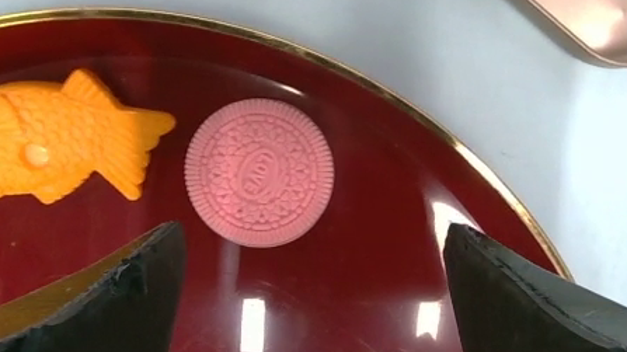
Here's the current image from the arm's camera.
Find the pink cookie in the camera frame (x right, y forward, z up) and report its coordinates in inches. [-0.7, 6.5, 0.1]
